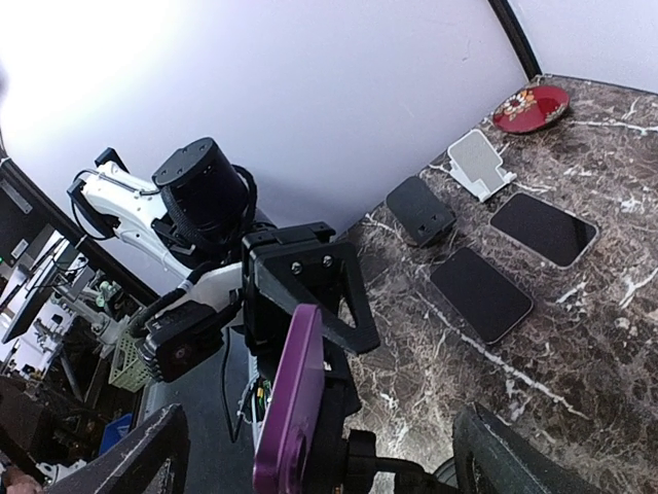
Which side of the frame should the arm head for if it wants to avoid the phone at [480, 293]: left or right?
Left.
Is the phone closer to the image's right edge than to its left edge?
Yes.
